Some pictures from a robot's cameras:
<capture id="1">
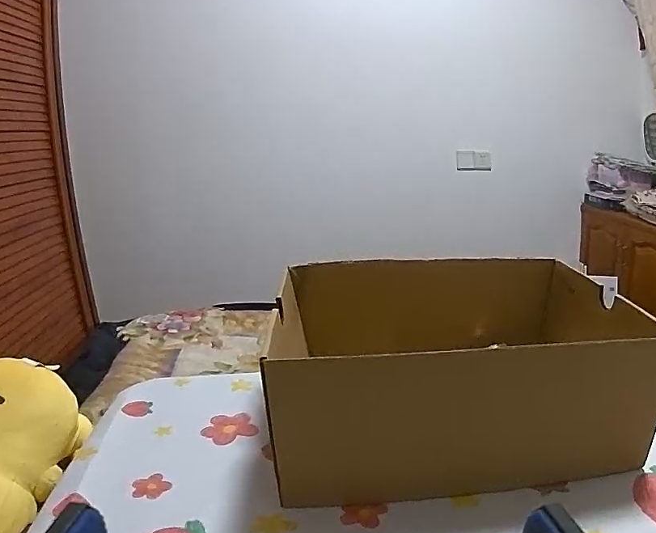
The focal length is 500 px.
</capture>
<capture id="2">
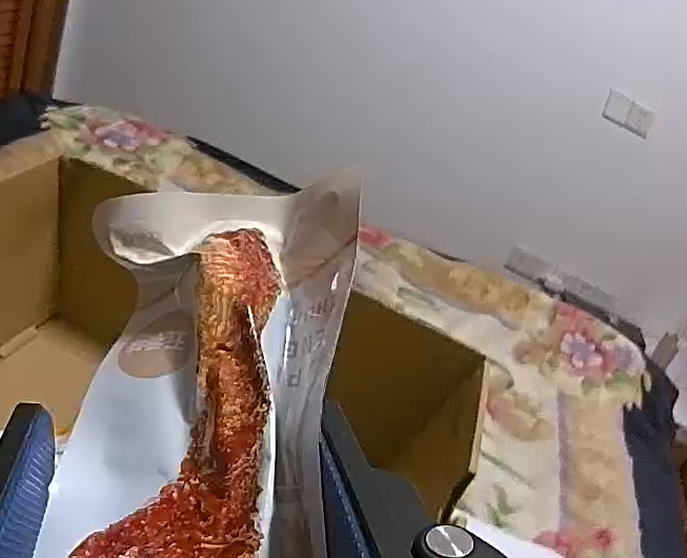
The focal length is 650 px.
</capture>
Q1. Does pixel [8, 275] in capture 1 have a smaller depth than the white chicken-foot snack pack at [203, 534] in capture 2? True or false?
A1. false

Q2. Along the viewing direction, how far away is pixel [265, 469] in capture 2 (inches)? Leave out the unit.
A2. 4.4

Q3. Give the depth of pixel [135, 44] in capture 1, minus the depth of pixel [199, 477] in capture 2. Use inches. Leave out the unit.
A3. 75.8

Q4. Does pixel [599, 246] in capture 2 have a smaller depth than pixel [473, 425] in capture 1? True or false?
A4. false

